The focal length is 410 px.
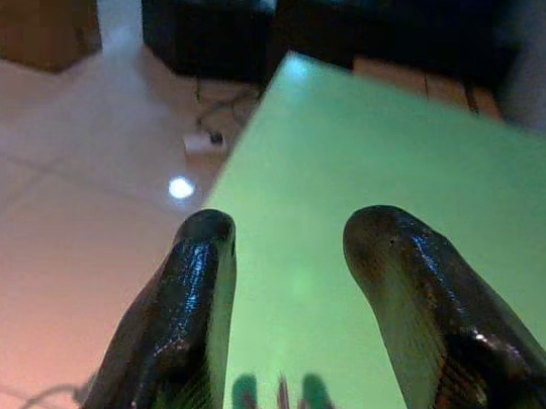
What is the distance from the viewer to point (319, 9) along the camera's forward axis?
0.866m

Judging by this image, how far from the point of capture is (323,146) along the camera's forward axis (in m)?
0.437

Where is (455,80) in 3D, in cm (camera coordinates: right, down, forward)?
(39.8, -27.1, 89.5)

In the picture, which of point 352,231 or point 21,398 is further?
point 21,398

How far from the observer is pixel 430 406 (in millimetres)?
68

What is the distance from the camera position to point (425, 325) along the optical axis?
0.067 meters

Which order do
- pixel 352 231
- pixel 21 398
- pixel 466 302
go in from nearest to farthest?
pixel 466 302 < pixel 352 231 < pixel 21 398

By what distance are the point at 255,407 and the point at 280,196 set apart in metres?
0.181

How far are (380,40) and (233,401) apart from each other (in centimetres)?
83.4

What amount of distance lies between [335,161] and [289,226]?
11.7 cm

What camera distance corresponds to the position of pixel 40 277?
829mm

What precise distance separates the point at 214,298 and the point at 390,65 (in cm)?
93.4

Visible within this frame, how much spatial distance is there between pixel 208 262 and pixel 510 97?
37.41 inches

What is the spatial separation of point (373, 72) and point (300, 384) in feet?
2.497

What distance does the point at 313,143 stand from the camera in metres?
0.437

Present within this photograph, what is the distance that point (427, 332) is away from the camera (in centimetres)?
6.6

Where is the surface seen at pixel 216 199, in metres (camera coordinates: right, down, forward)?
(-0.047, -0.004, 0.342)

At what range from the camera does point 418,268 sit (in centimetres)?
7.1

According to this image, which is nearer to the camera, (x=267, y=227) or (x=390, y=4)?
(x=267, y=227)

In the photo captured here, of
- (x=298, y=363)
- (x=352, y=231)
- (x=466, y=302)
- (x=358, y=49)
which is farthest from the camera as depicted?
(x=358, y=49)

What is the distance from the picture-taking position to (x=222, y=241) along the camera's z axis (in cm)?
8.1

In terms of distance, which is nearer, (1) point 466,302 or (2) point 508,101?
(1) point 466,302

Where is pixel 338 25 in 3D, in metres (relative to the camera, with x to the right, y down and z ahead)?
(0.139, -0.384, 0.876)
